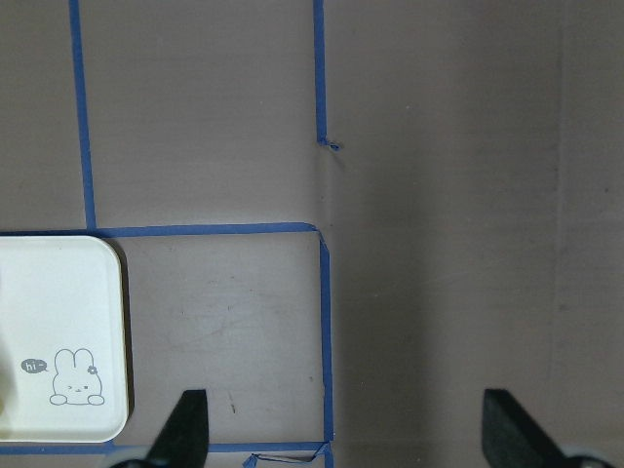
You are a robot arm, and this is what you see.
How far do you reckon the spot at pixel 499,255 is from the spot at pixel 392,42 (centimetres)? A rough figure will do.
24
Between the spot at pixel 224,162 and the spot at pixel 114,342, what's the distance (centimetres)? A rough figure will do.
23
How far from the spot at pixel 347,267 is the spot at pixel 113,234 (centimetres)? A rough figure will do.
25
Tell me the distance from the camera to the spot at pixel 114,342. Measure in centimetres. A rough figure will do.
48
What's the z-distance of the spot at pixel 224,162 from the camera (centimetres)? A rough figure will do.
46
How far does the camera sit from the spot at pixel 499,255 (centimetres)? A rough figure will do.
47
